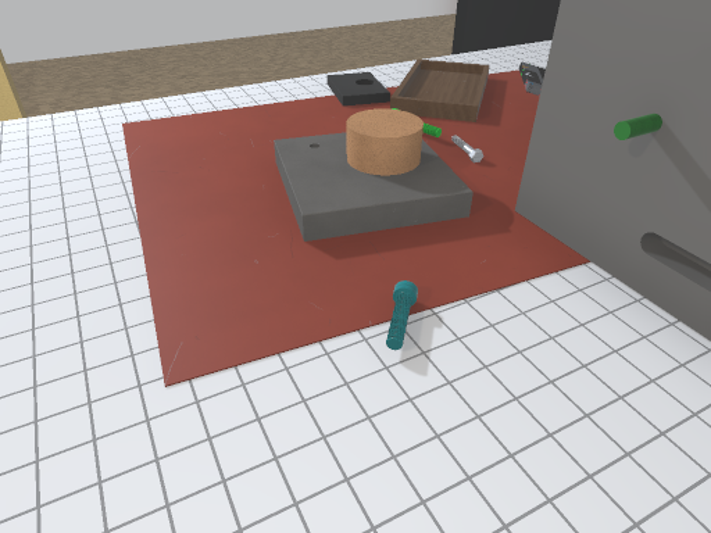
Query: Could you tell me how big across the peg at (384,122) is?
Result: 0.052 m
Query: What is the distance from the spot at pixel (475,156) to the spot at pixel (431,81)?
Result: 0.190 m
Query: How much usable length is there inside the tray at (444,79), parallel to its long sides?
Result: 0.126 m
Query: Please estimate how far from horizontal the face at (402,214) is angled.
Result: 90 deg
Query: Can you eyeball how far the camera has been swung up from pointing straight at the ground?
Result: 53 deg
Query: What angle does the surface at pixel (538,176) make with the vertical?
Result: 0 deg
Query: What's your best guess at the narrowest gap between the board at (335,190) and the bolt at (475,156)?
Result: 0.036 m
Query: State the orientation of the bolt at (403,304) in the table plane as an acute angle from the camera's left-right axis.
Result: 78 deg
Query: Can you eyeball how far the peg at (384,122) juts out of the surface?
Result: 0.027 m
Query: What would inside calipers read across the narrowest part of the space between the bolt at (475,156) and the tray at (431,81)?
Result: 0.053 m
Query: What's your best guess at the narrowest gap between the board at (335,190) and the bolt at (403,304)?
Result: 0.064 m
